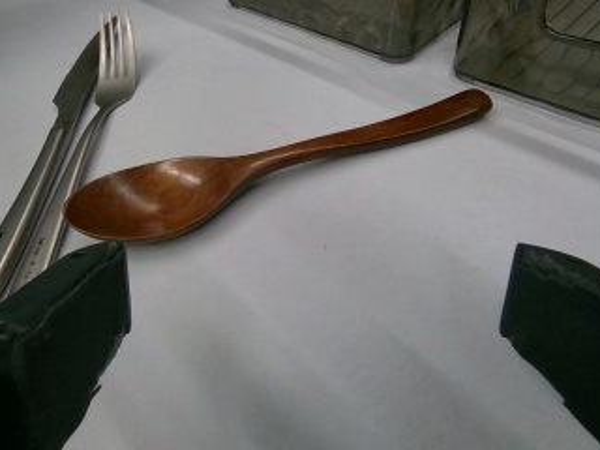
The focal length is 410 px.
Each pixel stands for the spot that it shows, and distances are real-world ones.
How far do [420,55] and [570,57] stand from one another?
0.227 ft

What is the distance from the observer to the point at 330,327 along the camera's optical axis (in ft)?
0.426

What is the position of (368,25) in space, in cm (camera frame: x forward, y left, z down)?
(21.1, -3.5, -10.2)

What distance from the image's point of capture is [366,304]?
5.25 inches

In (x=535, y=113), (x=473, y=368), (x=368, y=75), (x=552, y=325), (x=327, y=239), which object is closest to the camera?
(x=552, y=325)

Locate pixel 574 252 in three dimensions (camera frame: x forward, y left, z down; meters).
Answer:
(0.137, -0.089, 0.009)

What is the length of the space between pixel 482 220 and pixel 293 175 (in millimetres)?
74

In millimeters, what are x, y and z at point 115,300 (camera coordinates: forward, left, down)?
(75, 35, 15)

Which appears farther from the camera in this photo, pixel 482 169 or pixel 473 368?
pixel 482 169

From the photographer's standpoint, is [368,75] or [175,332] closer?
[175,332]

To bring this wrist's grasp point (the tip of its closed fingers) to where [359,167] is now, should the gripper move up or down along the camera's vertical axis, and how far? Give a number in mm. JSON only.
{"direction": "up", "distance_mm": 32}

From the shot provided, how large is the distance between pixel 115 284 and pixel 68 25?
0.303 m

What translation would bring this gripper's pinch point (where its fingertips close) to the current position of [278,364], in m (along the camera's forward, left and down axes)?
(0.011, 0.008, 0.034)

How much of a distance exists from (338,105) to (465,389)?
134 mm

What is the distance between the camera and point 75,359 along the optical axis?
0.209ft

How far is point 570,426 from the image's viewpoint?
108mm

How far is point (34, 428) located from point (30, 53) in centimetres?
30.4

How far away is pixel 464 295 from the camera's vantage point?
5.20 inches

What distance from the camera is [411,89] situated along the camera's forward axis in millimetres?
198

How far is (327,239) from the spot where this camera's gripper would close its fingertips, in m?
0.039

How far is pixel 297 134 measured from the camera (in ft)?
0.615

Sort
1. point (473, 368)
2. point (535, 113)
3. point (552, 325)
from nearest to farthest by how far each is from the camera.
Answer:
point (552, 325)
point (473, 368)
point (535, 113)

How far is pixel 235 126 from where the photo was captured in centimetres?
19.6

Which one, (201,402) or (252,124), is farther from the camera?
(252,124)

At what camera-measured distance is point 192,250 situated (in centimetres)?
15.3

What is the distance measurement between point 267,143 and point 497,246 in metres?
0.103

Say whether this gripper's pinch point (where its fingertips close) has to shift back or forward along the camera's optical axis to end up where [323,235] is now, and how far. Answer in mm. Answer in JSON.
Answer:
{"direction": "forward", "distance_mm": 39}
